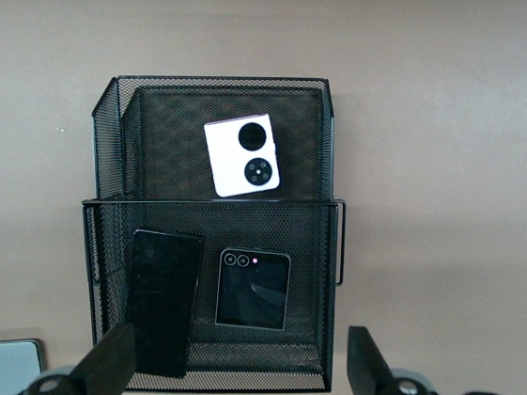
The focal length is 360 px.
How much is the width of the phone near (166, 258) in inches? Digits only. 2.7
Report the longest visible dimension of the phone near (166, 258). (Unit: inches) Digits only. 6.0
